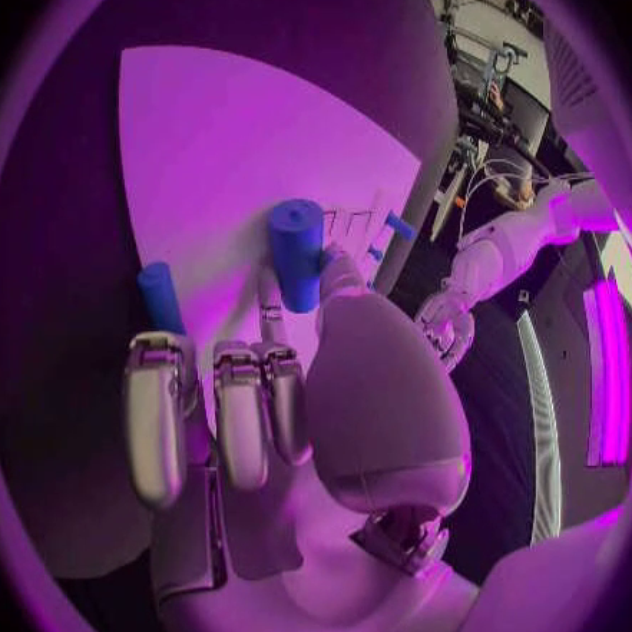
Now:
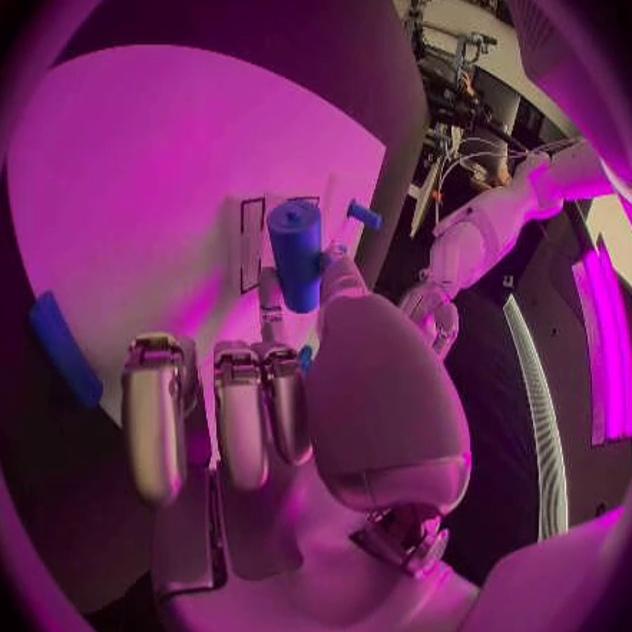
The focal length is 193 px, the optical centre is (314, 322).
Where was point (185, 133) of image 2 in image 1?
[282, 151]
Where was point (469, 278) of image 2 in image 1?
[487, 291]
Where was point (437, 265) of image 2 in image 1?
[458, 276]
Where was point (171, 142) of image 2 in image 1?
[271, 157]
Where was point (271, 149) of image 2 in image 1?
[338, 170]
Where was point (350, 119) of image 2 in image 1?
[396, 142]
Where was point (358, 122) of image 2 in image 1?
[402, 144]
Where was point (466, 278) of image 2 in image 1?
[484, 291]
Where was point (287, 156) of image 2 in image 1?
[348, 176]
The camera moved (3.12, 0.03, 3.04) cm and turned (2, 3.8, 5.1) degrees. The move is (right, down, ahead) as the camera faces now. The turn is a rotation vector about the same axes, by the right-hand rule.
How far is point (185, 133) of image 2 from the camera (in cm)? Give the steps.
Same point in image 1: (282, 151)
Lens distortion: too large to triangulate
Depth ≈ 6.3 cm
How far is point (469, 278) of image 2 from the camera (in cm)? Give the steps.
Same point in image 1: (487, 291)
Lens distortion: too large to triangulate
Depth ≈ 27.6 cm
